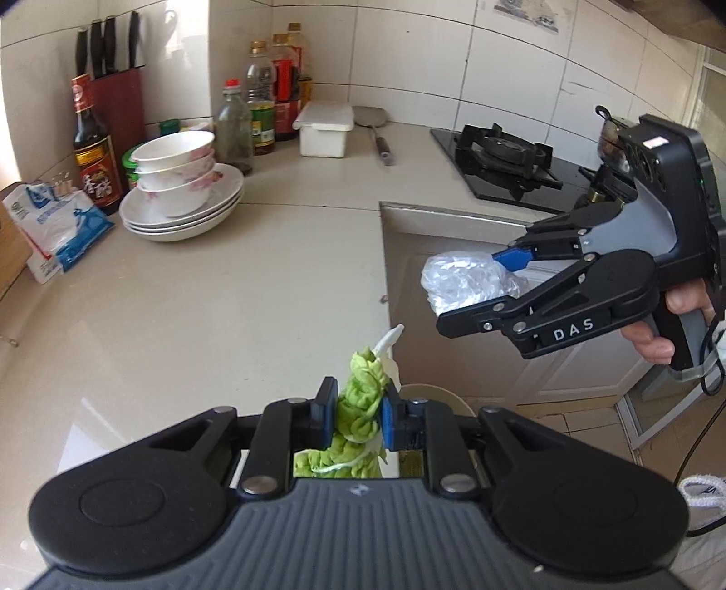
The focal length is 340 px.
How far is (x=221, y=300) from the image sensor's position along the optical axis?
12.95 inches

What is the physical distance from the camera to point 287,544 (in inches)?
1.74

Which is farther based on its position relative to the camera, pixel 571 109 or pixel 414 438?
pixel 571 109

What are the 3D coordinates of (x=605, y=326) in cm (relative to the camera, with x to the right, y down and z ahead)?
(11.3, 0.9, 12.6)

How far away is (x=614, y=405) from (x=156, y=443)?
1.768m

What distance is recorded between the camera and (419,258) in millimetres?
649

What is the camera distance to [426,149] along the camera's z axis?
740 millimetres

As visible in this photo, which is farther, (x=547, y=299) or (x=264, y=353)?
(x=264, y=353)

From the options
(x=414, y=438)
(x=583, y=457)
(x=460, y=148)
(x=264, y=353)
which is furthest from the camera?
(x=460, y=148)

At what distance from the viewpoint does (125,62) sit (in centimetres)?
37.0

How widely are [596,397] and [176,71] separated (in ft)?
5.570

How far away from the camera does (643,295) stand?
0.370 ft

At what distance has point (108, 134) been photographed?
38.0cm

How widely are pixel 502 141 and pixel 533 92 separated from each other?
0.997 ft

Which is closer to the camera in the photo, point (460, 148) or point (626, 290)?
point (626, 290)

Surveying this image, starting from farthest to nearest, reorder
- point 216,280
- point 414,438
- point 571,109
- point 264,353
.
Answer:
point 571,109, point 216,280, point 264,353, point 414,438

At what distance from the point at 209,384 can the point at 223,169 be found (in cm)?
34.8

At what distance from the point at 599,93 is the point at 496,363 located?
983mm

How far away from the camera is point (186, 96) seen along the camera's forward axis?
18.25 inches

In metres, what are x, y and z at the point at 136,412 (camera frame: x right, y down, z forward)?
(-0.186, 0.088, 0.228)

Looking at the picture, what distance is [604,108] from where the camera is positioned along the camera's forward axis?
626 mm

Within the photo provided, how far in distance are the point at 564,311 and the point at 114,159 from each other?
614 millimetres

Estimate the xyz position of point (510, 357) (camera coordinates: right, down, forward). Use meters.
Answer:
(0.420, 0.143, 0.878)
